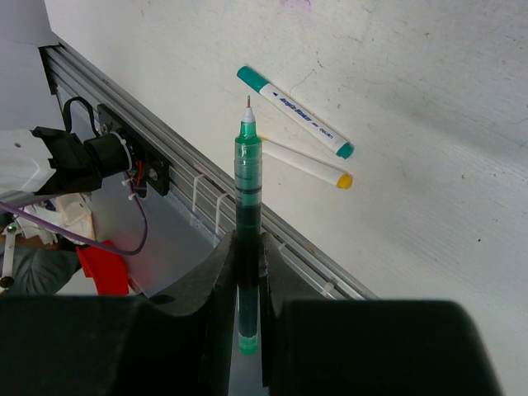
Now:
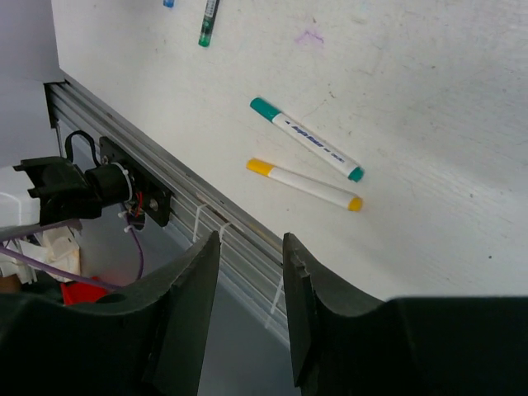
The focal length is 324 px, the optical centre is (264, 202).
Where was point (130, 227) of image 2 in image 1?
[134, 195]
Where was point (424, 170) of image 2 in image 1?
[414, 148]
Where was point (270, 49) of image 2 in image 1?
[255, 12]
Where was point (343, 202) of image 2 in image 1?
[332, 179]
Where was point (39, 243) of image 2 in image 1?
[54, 208]
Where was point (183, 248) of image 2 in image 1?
[184, 217]
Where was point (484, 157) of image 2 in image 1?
[478, 137]
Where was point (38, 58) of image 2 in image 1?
[29, 19]
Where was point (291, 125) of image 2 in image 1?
[279, 97]
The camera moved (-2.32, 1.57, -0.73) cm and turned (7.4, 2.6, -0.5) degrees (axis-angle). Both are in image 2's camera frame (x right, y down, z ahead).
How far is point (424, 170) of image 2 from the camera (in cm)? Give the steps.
In image 1: (414, 148)
Lens distortion: small
Corrected for the turn = (414, 148) rotated by (-7.4, -2.6, 0.5) degrees = (395, 192)
Parallax in x = 395 - 424 = -29 px
Pixels from centre = 395 - 264 = 131 px
Depth = (focal length * move right - pixels from centre * move ahead) / parallax = (324 * (-2.32) - 131 * (-0.73)) / (-29) = (-751.68 - (-95.63)) / (-29) = -656.05 / (-29) = 22.6 cm
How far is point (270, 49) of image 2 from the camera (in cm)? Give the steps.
In image 1: (255, 12)
Lens distortion: small
Corrected for the turn = (255, 12) rotated by (-7.4, -2.6, 0.5) degrees = (243, 64)
Parallax in x = 243 - 270 = -27 px
Pixels from centre = 243 - 264 = -21 px
Depth = (focal length * move right - pixels from centre * move ahead) / parallax = (324 * (-2.32) - (-21) * (-0.73)) / (-27) = (-751.68 - 15.33) / (-27) = -767.01 / (-27) = 28.4 cm
